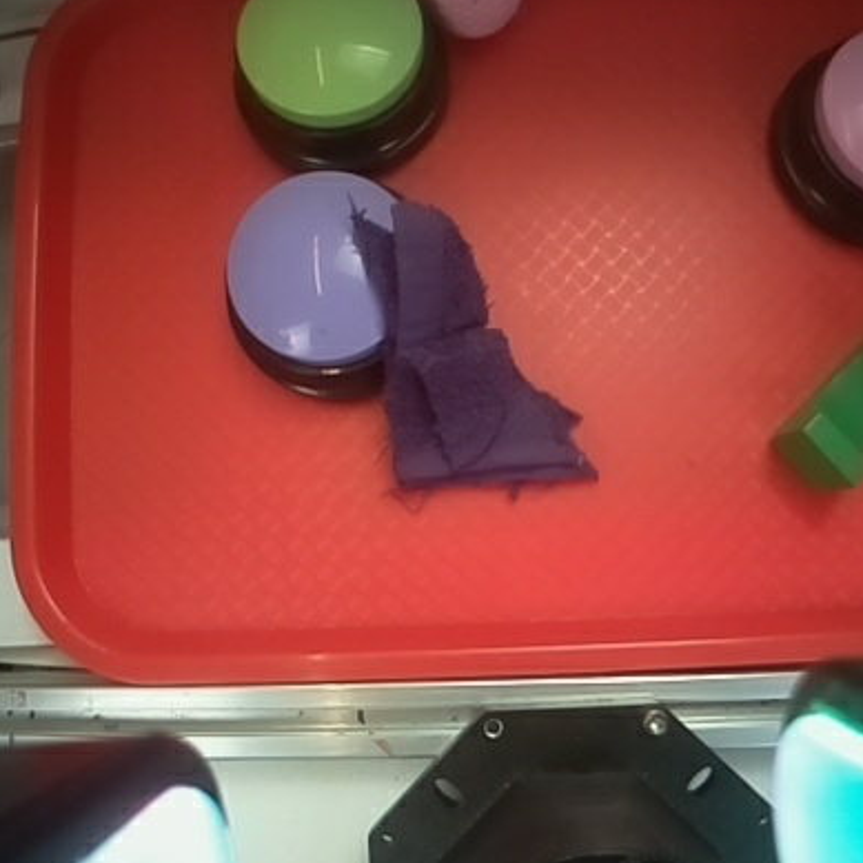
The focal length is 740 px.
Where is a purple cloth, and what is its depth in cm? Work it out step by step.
Pixel: (462, 373)
Opposite edges: (453, 223), (496, 485)
Apparent size = sqrt((496 - 453)^2 + (485 - 223)^2) = 266 px
Real size: about 9.6 cm
Depth = focal length * real size / apparent size = 740 * 9.6 / 266 = 26.7 cm
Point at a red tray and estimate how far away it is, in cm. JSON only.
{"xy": [724, 573], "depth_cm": 28.8}
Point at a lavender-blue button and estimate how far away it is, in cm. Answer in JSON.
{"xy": [311, 273], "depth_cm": 25.3}
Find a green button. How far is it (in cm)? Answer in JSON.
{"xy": [333, 56], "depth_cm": 25.9}
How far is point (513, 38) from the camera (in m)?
0.29
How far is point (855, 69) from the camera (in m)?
0.26
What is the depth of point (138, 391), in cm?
28.6
